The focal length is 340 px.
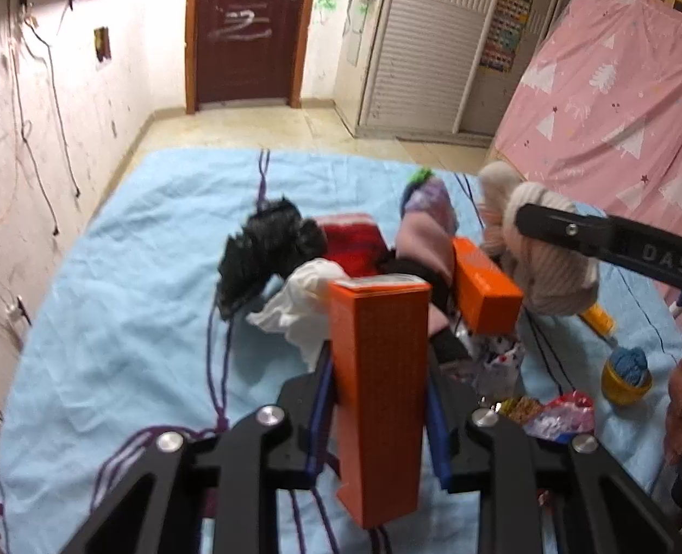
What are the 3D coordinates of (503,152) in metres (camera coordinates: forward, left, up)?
(1.662, -0.914, 0.718)

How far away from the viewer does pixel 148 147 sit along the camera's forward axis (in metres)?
1.79

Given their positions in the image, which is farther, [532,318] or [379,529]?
[532,318]

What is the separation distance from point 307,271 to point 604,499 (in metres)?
0.12

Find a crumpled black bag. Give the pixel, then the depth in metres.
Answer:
(269, 254), 0.159 metres

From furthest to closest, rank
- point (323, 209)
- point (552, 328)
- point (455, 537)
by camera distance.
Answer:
point (323, 209), point (552, 328), point (455, 537)

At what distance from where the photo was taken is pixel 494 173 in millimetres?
188

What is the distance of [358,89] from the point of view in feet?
6.22

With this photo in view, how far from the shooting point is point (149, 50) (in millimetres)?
1680

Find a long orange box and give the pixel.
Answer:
(379, 395)

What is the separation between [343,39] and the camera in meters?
1.98

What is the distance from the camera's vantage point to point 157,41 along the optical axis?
5.425ft

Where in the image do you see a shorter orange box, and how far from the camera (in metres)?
(486, 289), 0.153 metres

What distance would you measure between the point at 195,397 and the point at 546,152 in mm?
1784

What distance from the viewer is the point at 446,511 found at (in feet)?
0.40

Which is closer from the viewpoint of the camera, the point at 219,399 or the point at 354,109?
the point at 219,399

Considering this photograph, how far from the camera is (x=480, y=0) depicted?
142.8cm

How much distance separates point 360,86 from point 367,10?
0.52m

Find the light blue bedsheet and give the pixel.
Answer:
[117, 325]

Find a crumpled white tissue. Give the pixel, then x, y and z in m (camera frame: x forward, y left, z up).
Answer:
(299, 308), at (0.134, 0.017, -0.013)

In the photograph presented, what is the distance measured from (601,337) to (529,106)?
1729mm

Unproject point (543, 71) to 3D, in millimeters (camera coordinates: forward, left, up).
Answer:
(1277, -1033, 1098)

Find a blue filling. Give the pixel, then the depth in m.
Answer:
[627,376], 0.150 m
